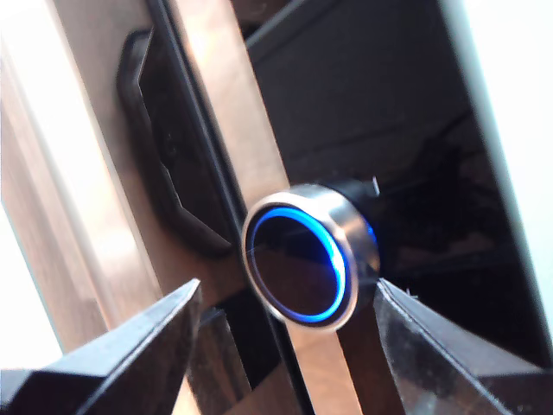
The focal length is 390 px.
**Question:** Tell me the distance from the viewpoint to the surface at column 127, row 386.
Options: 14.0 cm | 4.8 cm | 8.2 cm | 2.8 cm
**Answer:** 8.2 cm

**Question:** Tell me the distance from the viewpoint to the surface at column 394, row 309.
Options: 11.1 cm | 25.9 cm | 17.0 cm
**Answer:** 11.1 cm

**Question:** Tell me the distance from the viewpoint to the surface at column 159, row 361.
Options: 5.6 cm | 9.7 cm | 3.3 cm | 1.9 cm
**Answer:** 9.7 cm

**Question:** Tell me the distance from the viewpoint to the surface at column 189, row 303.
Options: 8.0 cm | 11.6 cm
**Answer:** 11.6 cm

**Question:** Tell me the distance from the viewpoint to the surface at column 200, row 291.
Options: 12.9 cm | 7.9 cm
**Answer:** 12.9 cm

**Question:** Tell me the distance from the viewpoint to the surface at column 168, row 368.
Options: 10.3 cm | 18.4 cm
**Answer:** 10.3 cm

